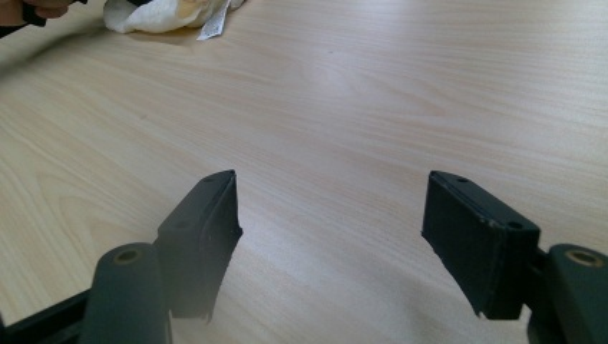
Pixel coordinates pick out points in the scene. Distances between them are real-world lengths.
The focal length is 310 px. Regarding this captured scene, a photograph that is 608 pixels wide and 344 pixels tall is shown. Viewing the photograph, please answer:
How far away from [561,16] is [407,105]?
151mm

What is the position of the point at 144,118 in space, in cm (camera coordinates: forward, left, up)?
(24.6, 12.6, 4.2)

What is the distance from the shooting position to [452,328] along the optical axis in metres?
0.12

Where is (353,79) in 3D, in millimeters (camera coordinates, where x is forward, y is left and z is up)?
(228, -37, 67)

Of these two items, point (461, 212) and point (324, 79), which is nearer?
point (461, 212)

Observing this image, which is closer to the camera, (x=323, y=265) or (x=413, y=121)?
(x=323, y=265)

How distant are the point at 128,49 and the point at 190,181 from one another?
9.39 inches

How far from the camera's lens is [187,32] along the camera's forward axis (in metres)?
0.34

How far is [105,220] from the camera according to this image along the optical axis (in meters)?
0.18

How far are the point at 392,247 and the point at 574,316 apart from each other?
90mm

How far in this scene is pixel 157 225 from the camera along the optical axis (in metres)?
0.17

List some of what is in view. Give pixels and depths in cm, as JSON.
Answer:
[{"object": "cloth", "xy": [164, 16], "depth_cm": 32.9}]

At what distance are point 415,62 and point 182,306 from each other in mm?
222

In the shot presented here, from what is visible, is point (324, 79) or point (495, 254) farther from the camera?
point (324, 79)

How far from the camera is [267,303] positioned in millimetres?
135

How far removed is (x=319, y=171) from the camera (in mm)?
178

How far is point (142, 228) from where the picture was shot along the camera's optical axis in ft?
0.57

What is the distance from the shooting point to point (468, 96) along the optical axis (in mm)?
195
